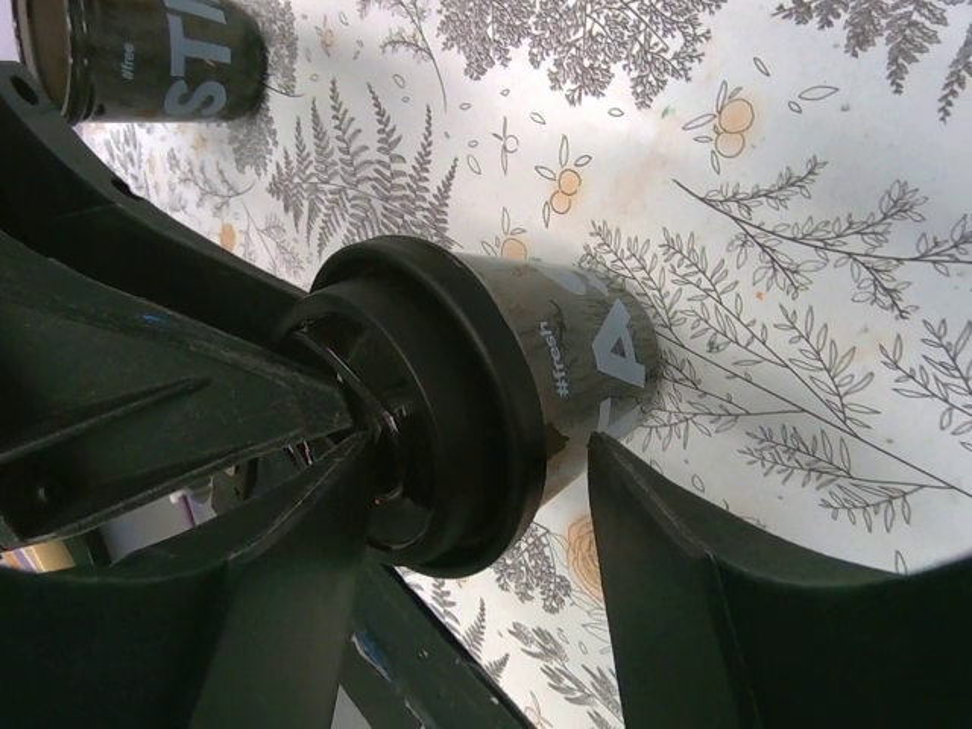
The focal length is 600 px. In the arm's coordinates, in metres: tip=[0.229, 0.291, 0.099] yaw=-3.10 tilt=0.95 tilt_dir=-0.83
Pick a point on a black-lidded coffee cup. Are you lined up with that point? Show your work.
Black-lidded coffee cup: pixel (494, 360)
Where the gripper would land if it went straight down: (481, 447)
Gap right in the picture: about 0.013 m
Gap up in the picture: about 0.025 m
Picture right, in the arm's axes = (cos(yaw), sin(yaw)) = (cos(-3.10), sin(-3.10)) = (-0.999, -0.042)
Picture up, in the arm's axes = (-sin(yaw), cos(yaw)) = (0.042, -0.999)
Move = gap right * picture right + gap up * picture up = 0.013 * (-0.999, -0.042) + 0.025 * (0.042, -0.999) = (-0.012, -0.026) m
New position = tip + move = (0.229, 0.291) + (-0.012, -0.026) = (0.217, 0.265) m
Length of the move = sqrt((-0.012)^2 + (-0.026)^2) = 0.029 m
Lined up (within 0.02 m)? 0.029 >= 0.02, so no
